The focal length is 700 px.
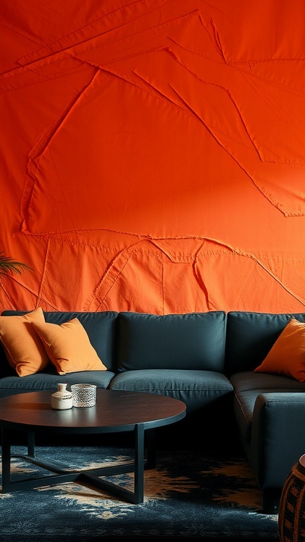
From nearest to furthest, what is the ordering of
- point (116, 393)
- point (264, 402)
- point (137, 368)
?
1. point (264, 402)
2. point (116, 393)
3. point (137, 368)

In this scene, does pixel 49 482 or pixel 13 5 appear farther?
pixel 13 5

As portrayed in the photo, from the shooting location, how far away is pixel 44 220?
4.71 m

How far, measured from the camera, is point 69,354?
4114 mm

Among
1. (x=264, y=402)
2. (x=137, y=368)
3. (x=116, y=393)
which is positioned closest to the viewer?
(x=264, y=402)

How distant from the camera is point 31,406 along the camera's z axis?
3.25 meters

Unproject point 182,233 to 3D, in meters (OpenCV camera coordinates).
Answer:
(0.20, -0.25, 4.67)

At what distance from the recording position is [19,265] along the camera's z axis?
469 centimetres

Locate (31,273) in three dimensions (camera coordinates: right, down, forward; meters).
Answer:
(-0.81, 0.02, 4.70)

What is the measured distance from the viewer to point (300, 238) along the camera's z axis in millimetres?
4630

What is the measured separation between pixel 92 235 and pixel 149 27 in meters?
1.44

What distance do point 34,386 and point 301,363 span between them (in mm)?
1483

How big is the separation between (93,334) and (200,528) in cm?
190

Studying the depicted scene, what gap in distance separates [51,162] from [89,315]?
1060mm

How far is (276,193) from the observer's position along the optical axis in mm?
4640

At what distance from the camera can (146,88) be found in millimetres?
4687

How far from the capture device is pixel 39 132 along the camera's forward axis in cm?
471

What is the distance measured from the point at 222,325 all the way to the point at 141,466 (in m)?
1.56

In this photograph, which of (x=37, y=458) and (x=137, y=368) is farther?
(x=137, y=368)

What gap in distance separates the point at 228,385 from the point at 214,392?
0.32 feet

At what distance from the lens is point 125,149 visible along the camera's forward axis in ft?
15.4

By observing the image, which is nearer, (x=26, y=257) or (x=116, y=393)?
(x=116, y=393)

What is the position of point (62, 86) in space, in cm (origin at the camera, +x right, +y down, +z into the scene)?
(-60, -123, 470)
